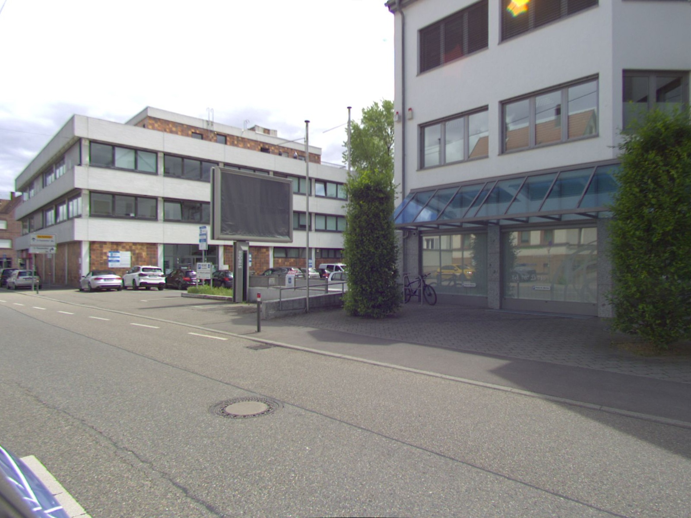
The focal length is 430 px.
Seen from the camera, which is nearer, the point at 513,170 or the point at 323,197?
the point at 513,170

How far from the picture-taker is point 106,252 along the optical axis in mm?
32963

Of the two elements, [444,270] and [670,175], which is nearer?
[670,175]

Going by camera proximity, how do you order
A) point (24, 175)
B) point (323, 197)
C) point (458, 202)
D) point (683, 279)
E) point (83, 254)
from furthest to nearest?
point (24, 175) → point (323, 197) → point (83, 254) → point (458, 202) → point (683, 279)

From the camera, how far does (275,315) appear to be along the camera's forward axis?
39.5ft

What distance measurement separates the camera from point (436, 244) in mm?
14521

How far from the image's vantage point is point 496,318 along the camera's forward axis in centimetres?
1077

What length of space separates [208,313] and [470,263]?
865cm

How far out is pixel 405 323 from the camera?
414 inches

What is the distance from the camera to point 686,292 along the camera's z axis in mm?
6368

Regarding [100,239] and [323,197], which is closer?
[100,239]

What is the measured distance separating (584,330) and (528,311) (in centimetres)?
297

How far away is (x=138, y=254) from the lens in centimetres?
3446

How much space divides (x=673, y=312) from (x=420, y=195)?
899 cm

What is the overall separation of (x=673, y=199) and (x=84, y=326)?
13.5 meters

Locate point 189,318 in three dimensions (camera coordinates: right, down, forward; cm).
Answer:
(-467, 174, 1314)

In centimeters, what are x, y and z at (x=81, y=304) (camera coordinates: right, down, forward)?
(-1183, 199, 1981)

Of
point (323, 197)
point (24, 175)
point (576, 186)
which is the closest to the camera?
point (576, 186)

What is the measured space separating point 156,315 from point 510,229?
11.4 m

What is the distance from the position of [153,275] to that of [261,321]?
20726 millimetres

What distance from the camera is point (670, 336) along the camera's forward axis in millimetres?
6594

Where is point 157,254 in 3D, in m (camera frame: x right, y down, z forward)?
(-15.11, -0.31, 35.42)

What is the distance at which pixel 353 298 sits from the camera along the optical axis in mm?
11566
